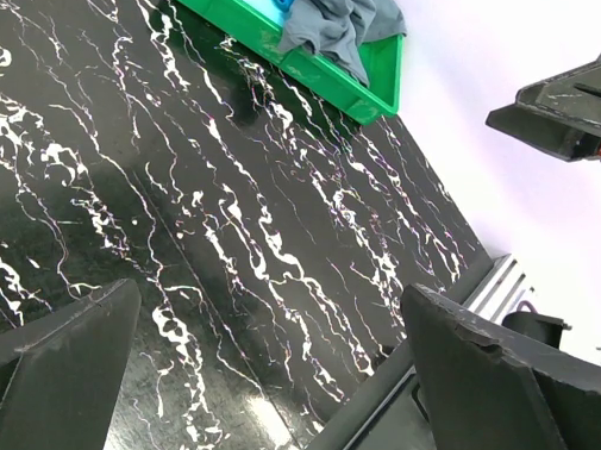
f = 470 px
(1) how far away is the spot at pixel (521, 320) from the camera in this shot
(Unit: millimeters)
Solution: 570 mm
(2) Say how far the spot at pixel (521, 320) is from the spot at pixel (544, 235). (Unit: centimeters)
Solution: 32.3 cm
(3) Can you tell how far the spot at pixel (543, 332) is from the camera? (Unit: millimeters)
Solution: 546 mm
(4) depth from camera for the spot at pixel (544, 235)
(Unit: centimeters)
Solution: 83.3 cm
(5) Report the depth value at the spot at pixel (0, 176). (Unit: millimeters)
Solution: 400 mm
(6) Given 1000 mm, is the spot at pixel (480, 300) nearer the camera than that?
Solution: yes
